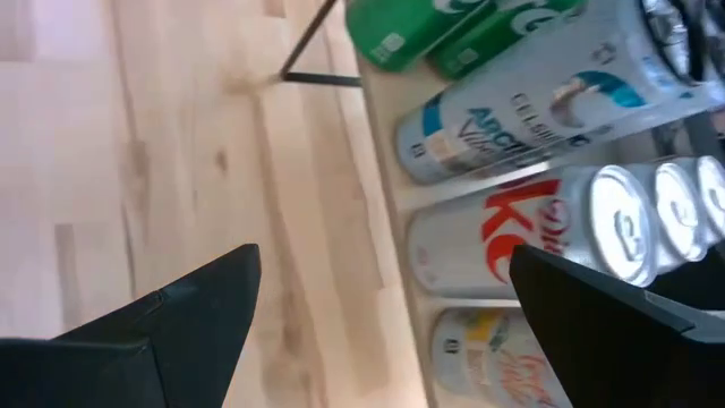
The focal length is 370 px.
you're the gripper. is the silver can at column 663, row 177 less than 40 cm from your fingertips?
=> yes
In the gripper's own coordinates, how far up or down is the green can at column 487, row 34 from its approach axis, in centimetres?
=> up 7.4 cm
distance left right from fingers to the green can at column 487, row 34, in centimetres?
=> right 7.6 cm
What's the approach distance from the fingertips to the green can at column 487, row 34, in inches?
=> 7.1 in
